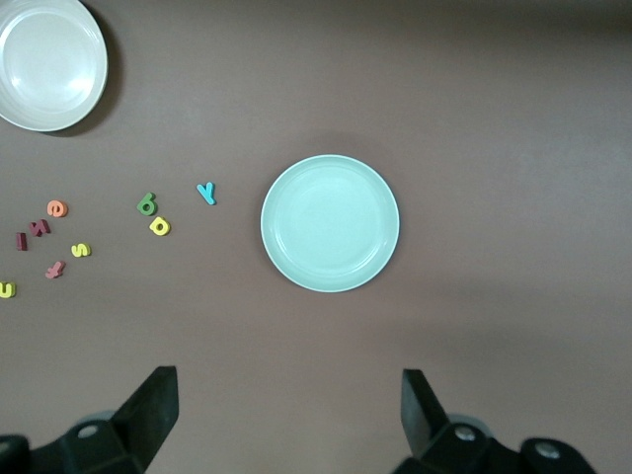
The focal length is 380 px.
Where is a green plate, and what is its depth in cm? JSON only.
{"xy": [330, 214], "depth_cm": 56.8}
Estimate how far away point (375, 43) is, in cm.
54.0
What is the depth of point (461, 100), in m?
0.545
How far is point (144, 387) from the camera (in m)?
0.131
